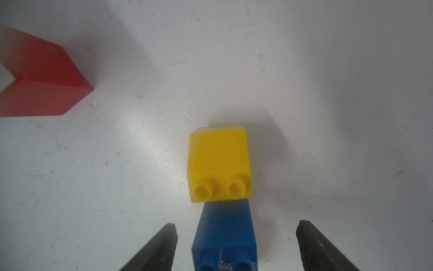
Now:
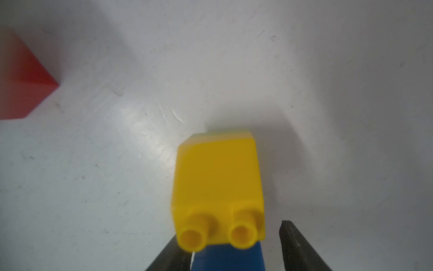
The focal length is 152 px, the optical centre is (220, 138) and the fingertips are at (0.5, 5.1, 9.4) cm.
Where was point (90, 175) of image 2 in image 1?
[113, 162]
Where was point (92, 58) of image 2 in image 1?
[120, 68]
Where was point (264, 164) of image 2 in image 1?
[254, 154]
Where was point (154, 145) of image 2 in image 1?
[166, 138]
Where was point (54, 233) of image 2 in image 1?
[78, 213]
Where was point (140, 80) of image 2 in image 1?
[157, 86]
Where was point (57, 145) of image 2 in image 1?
[87, 137]
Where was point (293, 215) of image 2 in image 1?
[280, 197]
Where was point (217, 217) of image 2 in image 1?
[219, 180]
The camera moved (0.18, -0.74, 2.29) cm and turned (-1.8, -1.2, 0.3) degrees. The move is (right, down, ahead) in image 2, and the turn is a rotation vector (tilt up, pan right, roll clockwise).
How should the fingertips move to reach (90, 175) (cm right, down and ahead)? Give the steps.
Same point in image 1: (113, 162)
Lens distortion: small
With the camera's turn undone = (113, 162) rotated by (1.8, 1.2, -0.3) degrees = (118, 157)
Parallax in x = 118 - 90 = 28 px
Pixels from centre = 118 - 220 = -102 px
Depth = (focal length × move right - pixels from centre × move ahead) / parallax = (152 × 0.18 - (-102) × 2.29) / 28 = (27.36 - (-233.58)) / 28 = 260.94 / 28 = 9.3 cm
Right of the camera ≈ -8.0 cm
Down from the camera ≈ 2.1 cm
Offset = (right, down, depth) - fingertips = (-8.0, 2.1, 9.3) - (0.5, 5.1, 9.4) = (-8.5, -3.0, -0.1) cm
Between the fingers? no
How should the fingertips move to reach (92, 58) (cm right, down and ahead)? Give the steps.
Same point in image 1: (120, 68)
Lens distortion: small
With the camera's turn undone = (120, 68) rotated by (1.8, 1.2, -0.3) degrees = (123, 64)
Parallax in x = 123 - 92 = 31 px
Pixels from centre = 123 - 220 = -97 px
Depth = (focal length × move right - pixels from centre × move ahead) / parallax = (152 × 0.18 - (-97) × 2.29) / 31 = (27.36 - (-222.13)) / 31 = 249.49 / 31 = 8.0 cm
Right of the camera ≈ -6.8 cm
Down from the camera ≈ -4.0 cm
Offset = (right, down, depth) - fingertips = (-6.8, -4.0, 8.0) - (0.5, 5.1, 9.4) = (-7.3, -9.1, -1.4) cm
Between the fingers? no
